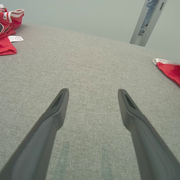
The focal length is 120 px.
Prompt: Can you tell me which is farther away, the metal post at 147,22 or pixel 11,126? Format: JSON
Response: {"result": "metal post at 147,22"}

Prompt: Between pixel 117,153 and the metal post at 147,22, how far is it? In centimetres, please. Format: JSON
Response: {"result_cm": 70.9}

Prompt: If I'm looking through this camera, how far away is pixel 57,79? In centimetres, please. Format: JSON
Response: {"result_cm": 21.8}

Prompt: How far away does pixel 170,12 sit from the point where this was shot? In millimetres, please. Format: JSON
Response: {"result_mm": 590}

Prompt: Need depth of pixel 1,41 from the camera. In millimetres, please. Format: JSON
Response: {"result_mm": 277}

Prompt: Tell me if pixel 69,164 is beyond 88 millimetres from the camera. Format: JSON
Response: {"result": true}

